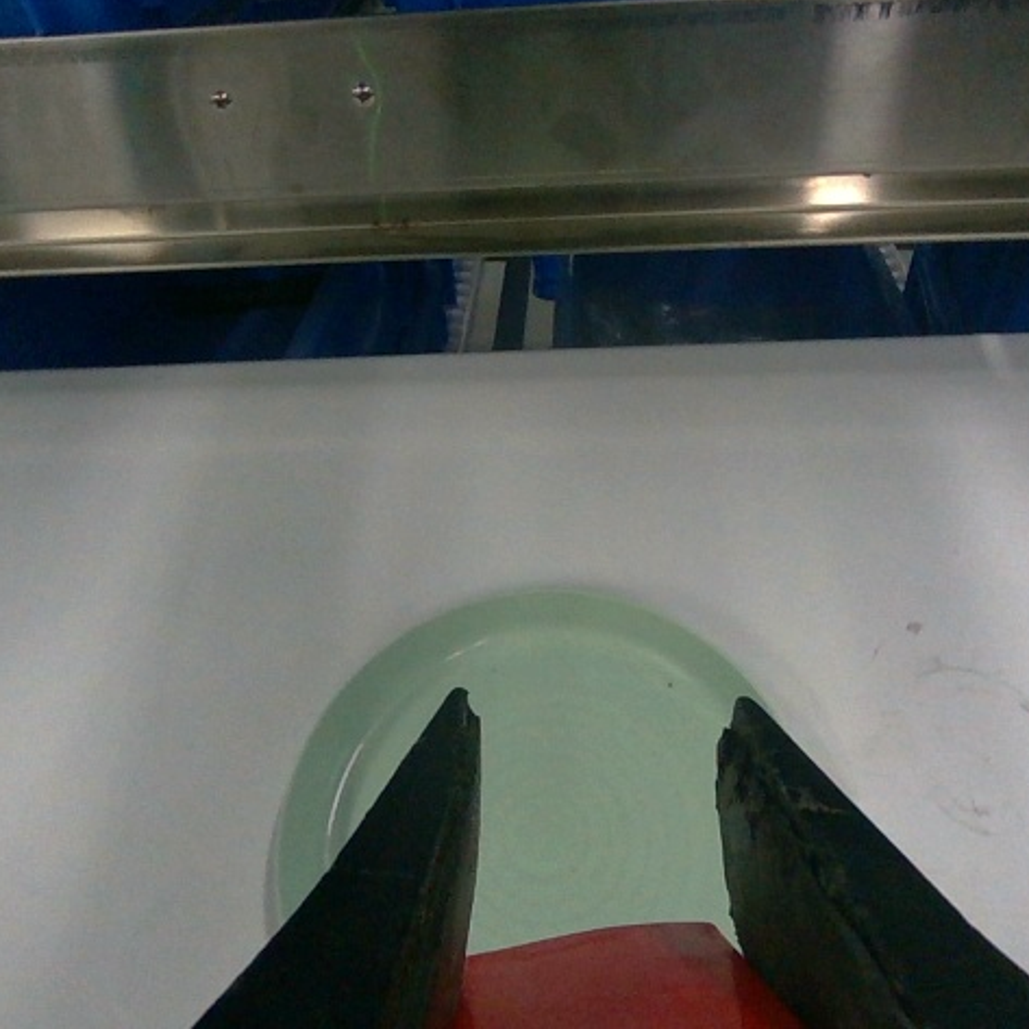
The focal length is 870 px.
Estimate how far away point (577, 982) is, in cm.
8.3
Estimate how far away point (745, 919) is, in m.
0.088
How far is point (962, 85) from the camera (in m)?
0.322
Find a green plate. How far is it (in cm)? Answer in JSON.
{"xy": [560, 749], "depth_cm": 32.9}
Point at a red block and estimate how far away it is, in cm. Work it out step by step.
Pixel: (605, 980)
Edge pixels: (464, 975), (755, 975)
Apparent span = 755 - 464 = 291 px
Real span ~ 2.9 cm
Distance from the camera = focal length * real span / apparent span = 870 * 2.9 / 291 = 8.7 cm
